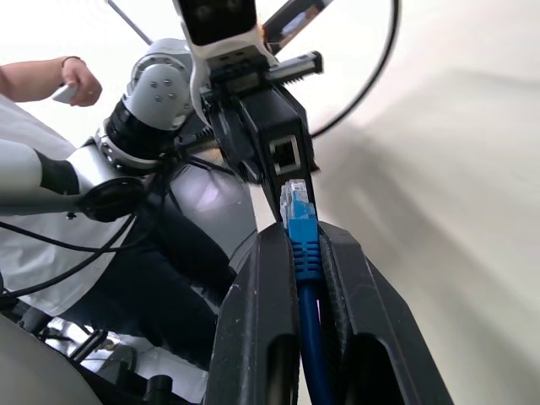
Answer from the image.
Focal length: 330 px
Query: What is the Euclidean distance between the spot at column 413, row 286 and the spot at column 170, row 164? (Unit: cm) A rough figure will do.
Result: Roughly 23 centimeters
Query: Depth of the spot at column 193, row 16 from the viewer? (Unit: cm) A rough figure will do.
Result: Roughly 16 centimeters
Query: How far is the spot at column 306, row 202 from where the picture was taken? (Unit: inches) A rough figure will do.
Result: Roughly 4 inches
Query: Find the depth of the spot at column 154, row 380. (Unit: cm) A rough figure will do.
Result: Roughly 47 centimeters
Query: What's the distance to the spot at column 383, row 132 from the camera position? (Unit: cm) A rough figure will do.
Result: Roughly 28 centimeters
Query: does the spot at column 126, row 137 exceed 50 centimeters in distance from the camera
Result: Nope
